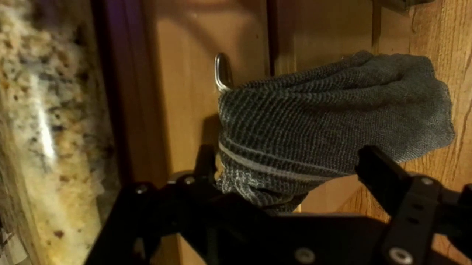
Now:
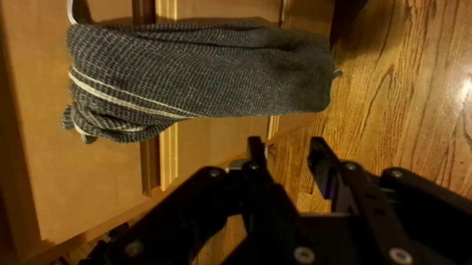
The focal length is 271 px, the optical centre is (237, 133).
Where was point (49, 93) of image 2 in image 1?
hidden
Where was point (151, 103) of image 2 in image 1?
[309, 169]
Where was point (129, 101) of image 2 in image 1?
[289, 169]
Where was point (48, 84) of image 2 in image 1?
hidden
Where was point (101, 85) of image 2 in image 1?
[261, 156]
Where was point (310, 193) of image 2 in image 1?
hidden
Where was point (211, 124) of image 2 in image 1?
hidden
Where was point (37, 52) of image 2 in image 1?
[190, 126]
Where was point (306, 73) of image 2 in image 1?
[428, 102]
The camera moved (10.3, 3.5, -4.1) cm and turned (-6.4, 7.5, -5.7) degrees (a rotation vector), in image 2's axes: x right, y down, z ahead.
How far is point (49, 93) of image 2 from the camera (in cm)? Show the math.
Same point in image 1: hidden, so can't triangulate
Depth ≈ 22.1 cm
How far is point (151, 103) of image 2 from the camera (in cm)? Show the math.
Same point in image 1: (309, 169)
Lens distortion: small
With the camera's turn undone = (309, 169) rotated by (6.4, -7.5, 5.7) degrees = (269, 143)
Disparity in x = 269 - 151 = 118 px
Pixels from centre = 269 - 237 = 32 px
Depth = (focal length · move right - pixels from centre · move ahead) / disparity = (271 · 10.3 - 32 · (-4.1)) / 118 = (2791.3 - (-131.2)) / 118 = 2922.5 / 118 = 24.8 cm
